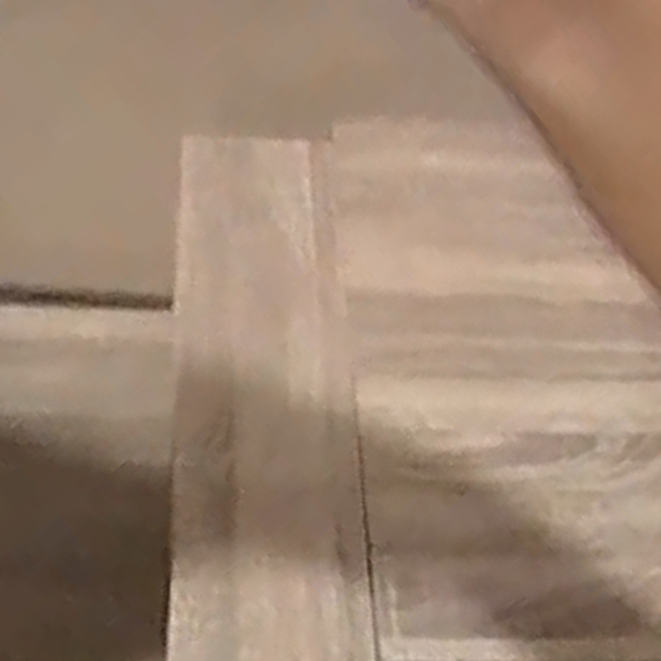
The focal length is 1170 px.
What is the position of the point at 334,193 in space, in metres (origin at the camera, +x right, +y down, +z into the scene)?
(0.002, -0.117, 1.032)

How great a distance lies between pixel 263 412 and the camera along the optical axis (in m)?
0.870

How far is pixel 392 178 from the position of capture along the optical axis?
1035mm

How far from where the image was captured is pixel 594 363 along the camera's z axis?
94.2 centimetres

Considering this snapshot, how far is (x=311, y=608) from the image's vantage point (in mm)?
776

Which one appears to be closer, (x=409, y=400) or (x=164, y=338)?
(x=409, y=400)

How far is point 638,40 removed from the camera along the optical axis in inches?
13.25

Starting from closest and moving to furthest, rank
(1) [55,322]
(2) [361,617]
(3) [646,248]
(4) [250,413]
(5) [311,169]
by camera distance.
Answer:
(3) [646,248] → (2) [361,617] → (4) [250,413] → (5) [311,169] → (1) [55,322]

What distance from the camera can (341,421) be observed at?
878 millimetres

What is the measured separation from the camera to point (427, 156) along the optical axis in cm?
104.2

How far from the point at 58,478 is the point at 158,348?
0.195 metres

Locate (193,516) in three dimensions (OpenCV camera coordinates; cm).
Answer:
(-9.8, 13.3, 82.0)

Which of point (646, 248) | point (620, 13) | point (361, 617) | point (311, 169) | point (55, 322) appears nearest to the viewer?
point (620, 13)

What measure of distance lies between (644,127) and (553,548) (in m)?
0.533

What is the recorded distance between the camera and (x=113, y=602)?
988 millimetres

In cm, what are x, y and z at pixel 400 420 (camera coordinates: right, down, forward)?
(5.2, 6.9, 88.5)

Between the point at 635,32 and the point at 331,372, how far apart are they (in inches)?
23.16

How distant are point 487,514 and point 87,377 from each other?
50.4 centimetres

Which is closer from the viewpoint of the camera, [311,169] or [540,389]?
[540,389]

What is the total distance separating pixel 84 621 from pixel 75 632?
12mm

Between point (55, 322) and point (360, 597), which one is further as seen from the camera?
point (55, 322)

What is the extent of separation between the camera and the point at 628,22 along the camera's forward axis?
33.4cm

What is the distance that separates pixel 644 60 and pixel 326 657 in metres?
0.519
